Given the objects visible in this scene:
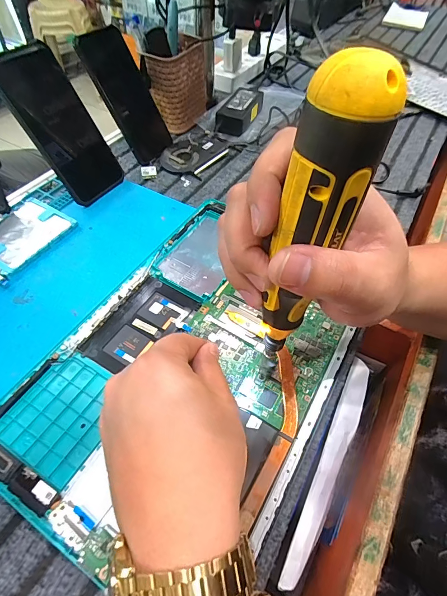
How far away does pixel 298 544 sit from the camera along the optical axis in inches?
10.65

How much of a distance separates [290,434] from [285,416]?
1.4cm

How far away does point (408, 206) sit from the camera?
443 mm

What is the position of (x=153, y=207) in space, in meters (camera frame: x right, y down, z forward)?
(-0.091, -0.118, 0.428)

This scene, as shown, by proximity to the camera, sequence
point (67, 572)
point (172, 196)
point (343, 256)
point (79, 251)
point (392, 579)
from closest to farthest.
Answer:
point (343, 256) < point (67, 572) < point (392, 579) < point (79, 251) < point (172, 196)

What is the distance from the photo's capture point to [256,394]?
0.279 meters

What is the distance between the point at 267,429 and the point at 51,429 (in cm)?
17.2

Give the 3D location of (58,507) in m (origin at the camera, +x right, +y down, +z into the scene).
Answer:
(-0.114, 0.144, 0.226)

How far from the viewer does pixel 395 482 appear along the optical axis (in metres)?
0.254

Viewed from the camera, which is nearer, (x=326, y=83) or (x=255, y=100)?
(x=326, y=83)

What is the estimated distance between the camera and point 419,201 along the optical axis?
0.446m

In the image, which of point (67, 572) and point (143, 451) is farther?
point (67, 572)

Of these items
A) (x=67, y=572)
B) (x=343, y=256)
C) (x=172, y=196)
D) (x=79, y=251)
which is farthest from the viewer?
(x=172, y=196)

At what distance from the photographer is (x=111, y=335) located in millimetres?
312

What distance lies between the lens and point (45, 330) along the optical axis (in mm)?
316

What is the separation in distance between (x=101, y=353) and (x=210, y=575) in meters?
0.204

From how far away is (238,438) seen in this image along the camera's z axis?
18.9 cm

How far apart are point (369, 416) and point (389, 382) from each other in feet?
0.143

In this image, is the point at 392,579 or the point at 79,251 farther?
the point at 79,251

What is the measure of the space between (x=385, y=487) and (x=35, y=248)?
408 mm

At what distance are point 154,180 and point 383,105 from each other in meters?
0.402

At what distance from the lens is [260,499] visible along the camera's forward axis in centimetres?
23.2

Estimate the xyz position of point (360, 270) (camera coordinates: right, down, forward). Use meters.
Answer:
(0.064, -0.013, 0.153)
